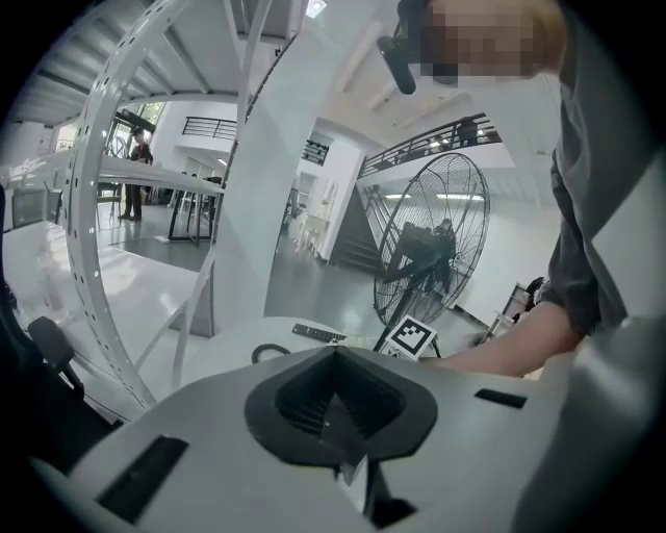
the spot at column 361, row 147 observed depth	405 centimeters.
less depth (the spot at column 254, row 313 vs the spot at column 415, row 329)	The spot at column 415, row 329.
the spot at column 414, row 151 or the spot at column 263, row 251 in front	The spot at column 263, row 251.
